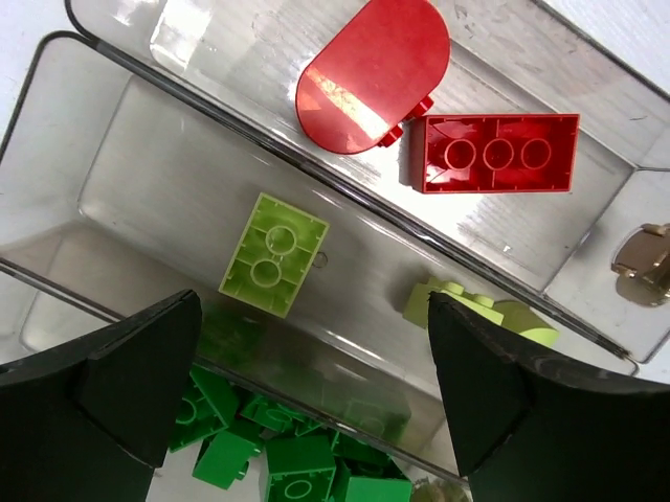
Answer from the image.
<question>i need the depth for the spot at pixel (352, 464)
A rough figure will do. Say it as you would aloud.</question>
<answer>two hundred millimetres</answer>
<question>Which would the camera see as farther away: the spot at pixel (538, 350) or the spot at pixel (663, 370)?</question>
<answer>the spot at pixel (663, 370)</answer>
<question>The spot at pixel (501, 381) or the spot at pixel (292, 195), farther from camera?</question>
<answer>the spot at pixel (292, 195)</answer>
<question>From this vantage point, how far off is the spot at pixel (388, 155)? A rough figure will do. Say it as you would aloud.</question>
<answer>one hundred ninety millimetres</answer>
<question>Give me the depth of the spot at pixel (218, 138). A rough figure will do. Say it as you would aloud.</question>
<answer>one hundred eighty-five millimetres</answer>
